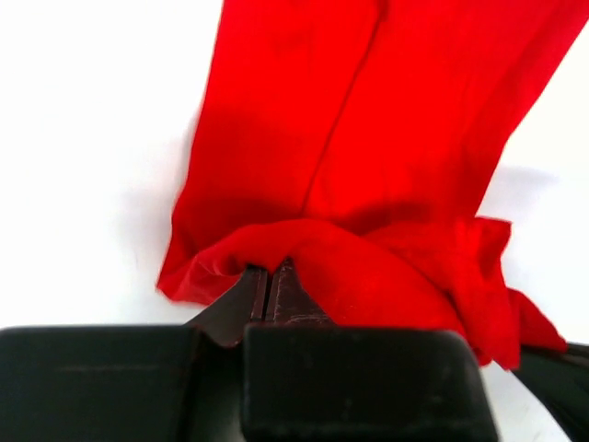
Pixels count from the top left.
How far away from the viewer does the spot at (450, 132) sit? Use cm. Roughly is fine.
It's roughly 24 cm from the lens.
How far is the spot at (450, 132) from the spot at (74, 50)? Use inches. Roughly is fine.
roughly 9 in
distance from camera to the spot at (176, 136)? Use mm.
211 mm or so.
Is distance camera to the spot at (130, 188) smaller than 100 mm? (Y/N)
N.
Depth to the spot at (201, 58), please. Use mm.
The spot at (201, 58) sits about 199 mm away.
